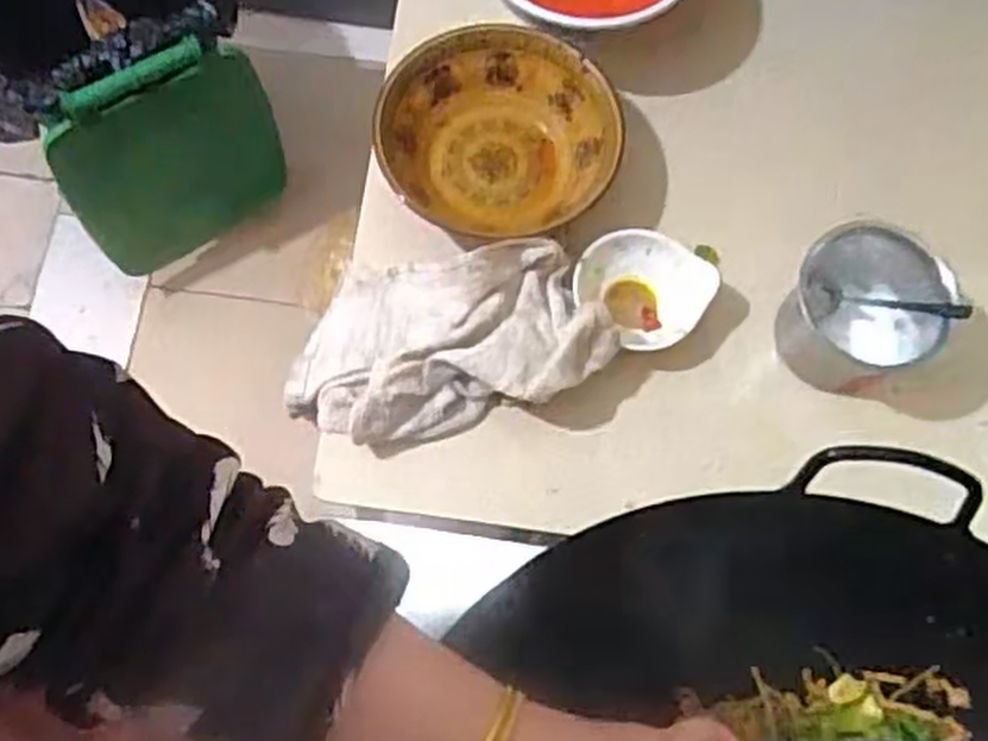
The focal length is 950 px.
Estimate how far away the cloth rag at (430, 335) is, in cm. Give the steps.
Endpoints: (283, 396), (598, 304)
Actual span ≈ 26.8 cm
Apparent span = √((598 − 283)² + (396 − 304)²) = 328 px
Distance = focal length × actual span ÷ apparent span = 950 × 26.8 ÷ 328 = 77.6 cm
